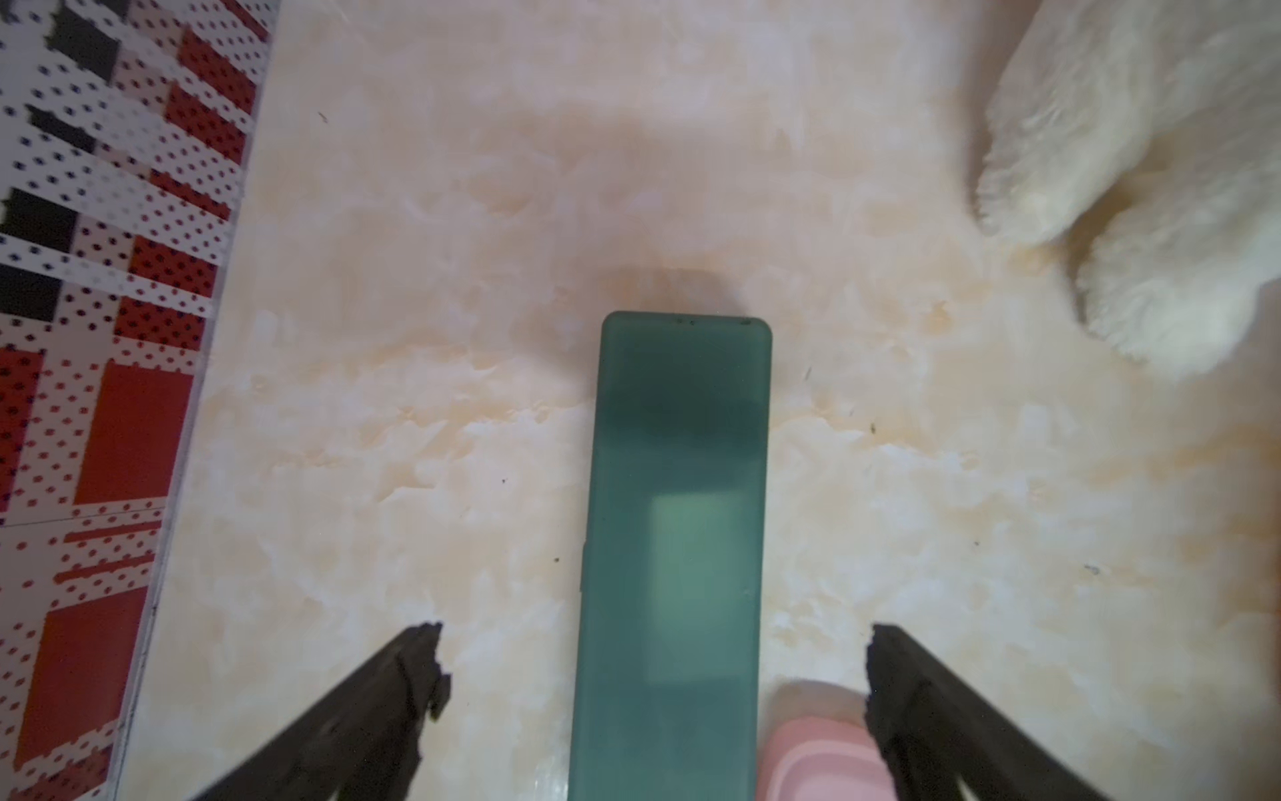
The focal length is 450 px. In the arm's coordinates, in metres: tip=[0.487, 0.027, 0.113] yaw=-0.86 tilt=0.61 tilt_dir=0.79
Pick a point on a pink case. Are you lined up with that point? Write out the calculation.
Pink case: pixel (818, 756)
Spot straight below the gripper: (660, 566)
Gap right in the image ≈ 0.057 m
Gap up in the image ≈ -0.067 m
Image right, in the arm's axes = (cos(yaw), sin(yaw)) = (cos(-0.86), sin(-0.86)) = (0.652, -0.758)
Image up, in the arm's axes = (-sin(yaw), cos(yaw)) = (0.758, 0.652)
Move = gap right * image right + gap up * image up = 0.057 * (0.652, -0.758) + (-0.067) * (0.758, 0.652) = (-0.014, -0.087) m
Goal = tip + move = (0.487, 0.027) + (-0.014, -0.087) = (0.473, -0.060) m
Length of the move = sqrt((-0.014)^2 + (-0.087)^2) = 0.088 m
Lined up (within 0.02 m)? 0.088 >= 0.02, so no
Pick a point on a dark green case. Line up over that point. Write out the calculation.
Dark green case: pixel (676, 486)
Spot straight below the gripper: (660, 566)
Gap right in the image ≈ 0.006 m
Gap up in the image ≈ 0.027 m
Image right, in the arm's axes = (cos(yaw), sin(yaw)) = (cos(-0.86), sin(-0.86)) = (0.652, -0.758)
Image up, in the arm's axes = (-sin(yaw), cos(yaw)) = (0.758, 0.652)
Move = gap right * image right + gap up * image up = 0.006 * (0.652, -0.758) + 0.027 * (0.758, 0.652) = (0.024, 0.013) m
Goal = tip + move = (0.487, 0.027) + (0.024, 0.013) = (0.511, 0.040) m
Length of the move = sqrt(0.024^2 + 0.013^2) = 0.027 m
Already lined up (within 0.02 m)? 0.027 >= 0.02, so no
